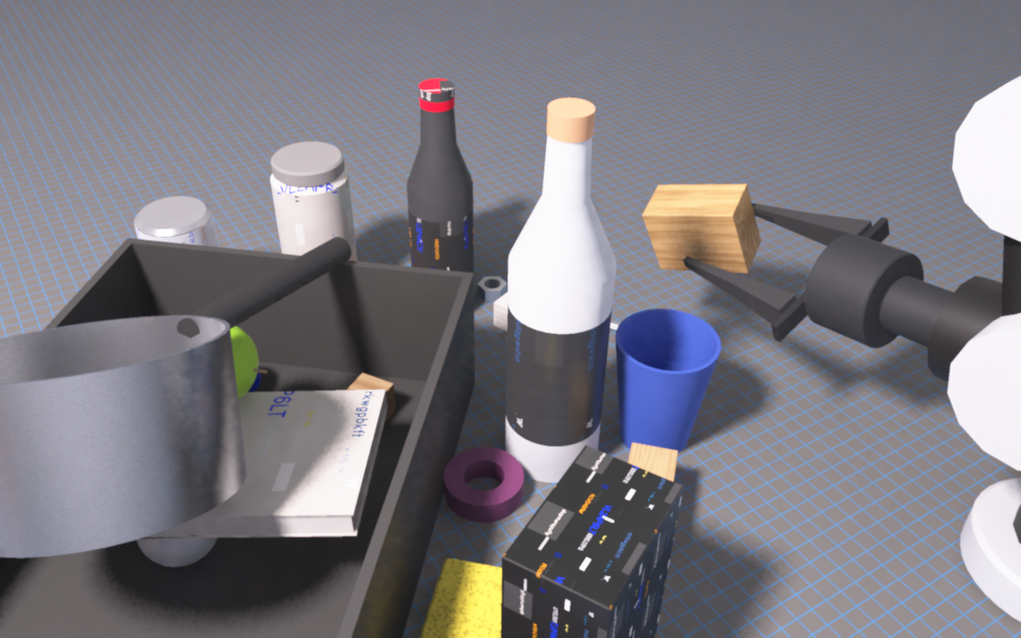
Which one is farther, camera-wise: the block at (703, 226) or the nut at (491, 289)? nut
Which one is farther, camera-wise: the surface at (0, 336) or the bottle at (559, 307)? surface at (0, 336)
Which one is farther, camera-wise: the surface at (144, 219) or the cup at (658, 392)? surface at (144, 219)
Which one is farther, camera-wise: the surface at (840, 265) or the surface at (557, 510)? surface at (840, 265)
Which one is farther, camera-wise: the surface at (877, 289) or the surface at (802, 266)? surface at (802, 266)
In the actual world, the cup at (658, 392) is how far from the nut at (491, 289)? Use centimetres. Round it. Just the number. 27
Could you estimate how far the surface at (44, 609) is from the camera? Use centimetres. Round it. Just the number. 63
